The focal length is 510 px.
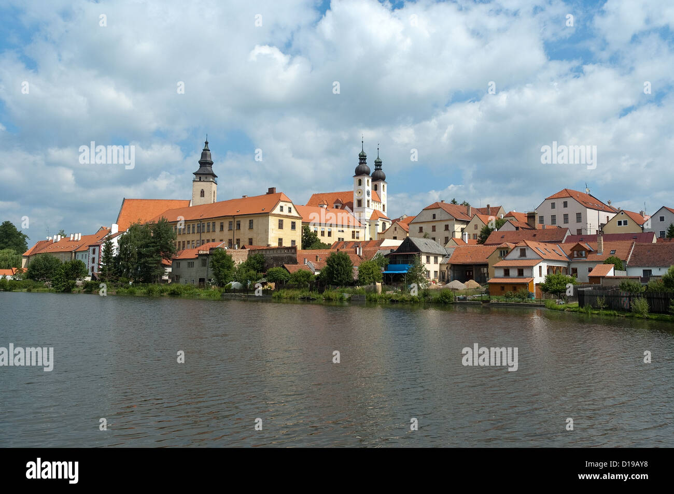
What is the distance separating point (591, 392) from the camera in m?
14.4

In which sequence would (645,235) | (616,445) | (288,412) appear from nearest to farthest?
1. (616,445)
2. (288,412)
3. (645,235)

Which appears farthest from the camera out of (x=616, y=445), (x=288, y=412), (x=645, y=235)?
(x=645, y=235)

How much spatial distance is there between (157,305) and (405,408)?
4192 cm

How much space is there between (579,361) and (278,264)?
5785 centimetres

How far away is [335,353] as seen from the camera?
67.8 feet

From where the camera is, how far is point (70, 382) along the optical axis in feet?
49.2

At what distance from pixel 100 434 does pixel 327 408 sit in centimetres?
509

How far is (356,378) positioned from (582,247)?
53691mm

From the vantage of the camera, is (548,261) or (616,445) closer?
(616,445)

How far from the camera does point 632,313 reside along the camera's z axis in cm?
3678

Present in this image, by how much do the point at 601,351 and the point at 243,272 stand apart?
55.6 metres

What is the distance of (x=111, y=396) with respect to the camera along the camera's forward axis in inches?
530

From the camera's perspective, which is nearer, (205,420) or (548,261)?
(205,420)

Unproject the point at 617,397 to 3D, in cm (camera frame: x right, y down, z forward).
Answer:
(772, 414, 1391)

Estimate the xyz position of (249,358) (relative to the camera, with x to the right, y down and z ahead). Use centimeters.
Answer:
(-332, 424, 1920)

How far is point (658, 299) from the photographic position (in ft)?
117

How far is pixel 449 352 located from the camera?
21078 mm

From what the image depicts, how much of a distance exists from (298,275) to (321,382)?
50.2 m

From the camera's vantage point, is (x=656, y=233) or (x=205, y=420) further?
(x=656, y=233)

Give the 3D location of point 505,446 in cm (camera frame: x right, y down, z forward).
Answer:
(334, 396, 1004)

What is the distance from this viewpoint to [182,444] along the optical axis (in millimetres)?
9867

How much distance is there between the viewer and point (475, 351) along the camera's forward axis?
832 inches
